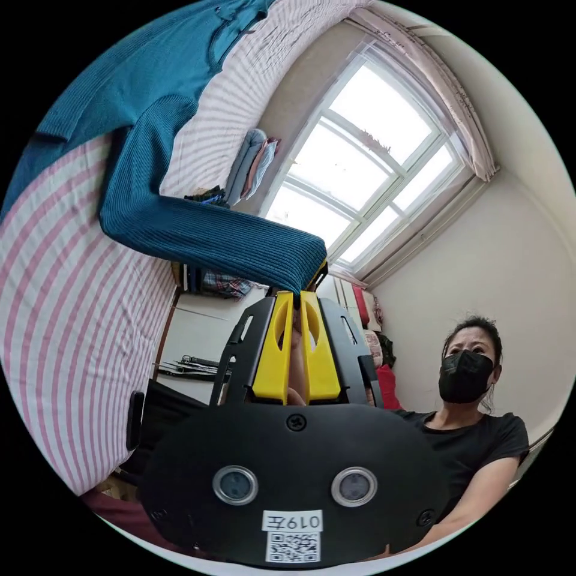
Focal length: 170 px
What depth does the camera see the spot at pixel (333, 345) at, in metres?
roughly 0.081 m
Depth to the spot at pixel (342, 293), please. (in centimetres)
roughly 255.8 cm
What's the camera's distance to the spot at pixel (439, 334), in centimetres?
roughly 179.5 cm
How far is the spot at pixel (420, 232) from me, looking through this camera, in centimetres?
roughly 236.2 cm
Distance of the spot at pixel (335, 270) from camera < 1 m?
no
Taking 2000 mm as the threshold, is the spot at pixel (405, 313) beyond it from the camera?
yes
